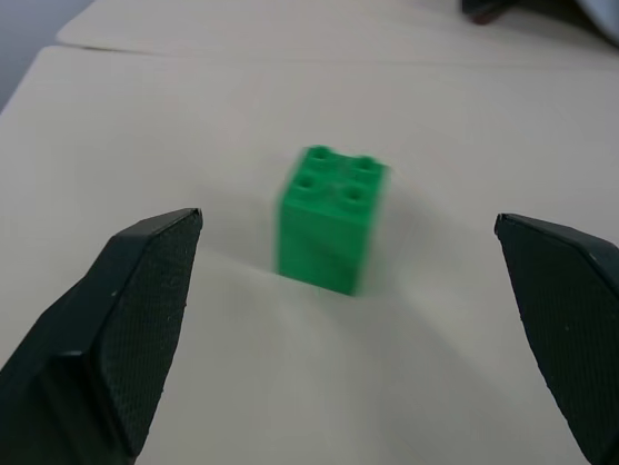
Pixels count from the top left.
Query: What's the distance from my viewpoint to the green cube? Report lengths in centimeters. Roughly is fine. Digits only.
Result: 14
Query: Please tell me how long the green cube is. Report lengths in centimeters. Roughly is fine. Digits only.
Result: 5
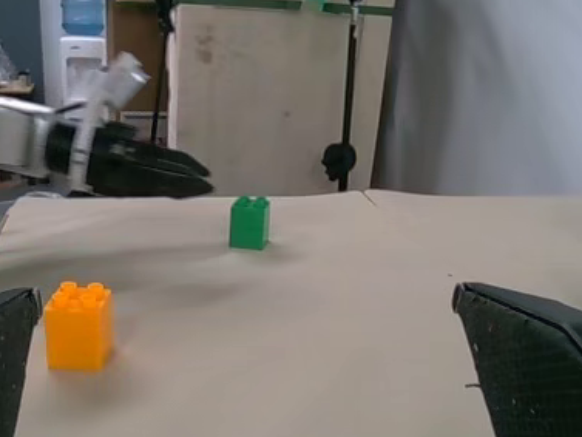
Query: What's the distance from my viewpoint to the green cube seen at (x=250, y=212)? Report lengths in centimeters. Roughly is fine. Digits only.
Result: 54
